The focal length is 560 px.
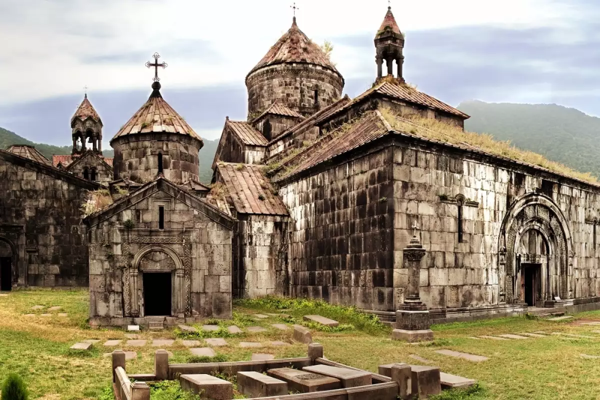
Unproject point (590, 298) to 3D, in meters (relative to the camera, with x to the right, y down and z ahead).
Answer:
(9.72, 3.29, 18.80)

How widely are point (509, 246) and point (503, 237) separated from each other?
16.1 inches

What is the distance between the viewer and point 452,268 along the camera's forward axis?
14.1m

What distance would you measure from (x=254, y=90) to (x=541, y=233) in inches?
547

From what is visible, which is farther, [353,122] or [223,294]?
[353,122]

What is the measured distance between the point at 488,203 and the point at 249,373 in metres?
10.3

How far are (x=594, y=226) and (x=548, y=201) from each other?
3.58 metres

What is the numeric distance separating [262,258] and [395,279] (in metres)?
6.51

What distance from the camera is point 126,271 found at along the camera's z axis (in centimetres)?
1287

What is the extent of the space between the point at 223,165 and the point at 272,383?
50.4 ft

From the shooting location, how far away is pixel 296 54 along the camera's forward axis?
2430 cm

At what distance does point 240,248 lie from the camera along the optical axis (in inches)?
728

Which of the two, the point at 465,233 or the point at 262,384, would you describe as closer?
the point at 262,384

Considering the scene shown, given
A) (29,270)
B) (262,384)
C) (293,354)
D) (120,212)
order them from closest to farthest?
1. (262,384)
2. (293,354)
3. (120,212)
4. (29,270)

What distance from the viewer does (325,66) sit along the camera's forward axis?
24500 millimetres

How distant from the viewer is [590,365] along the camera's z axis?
322 inches

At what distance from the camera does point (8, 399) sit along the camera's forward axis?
4.83 metres

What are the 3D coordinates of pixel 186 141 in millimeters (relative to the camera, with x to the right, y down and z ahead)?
(-3746, -1944, 18562)

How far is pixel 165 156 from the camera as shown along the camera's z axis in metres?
18.2

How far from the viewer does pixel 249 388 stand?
657 cm

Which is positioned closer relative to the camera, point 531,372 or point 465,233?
point 531,372

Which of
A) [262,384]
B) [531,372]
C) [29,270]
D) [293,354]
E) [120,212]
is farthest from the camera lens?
[29,270]

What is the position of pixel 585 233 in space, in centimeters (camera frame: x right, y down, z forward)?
(969, 113, 1903)
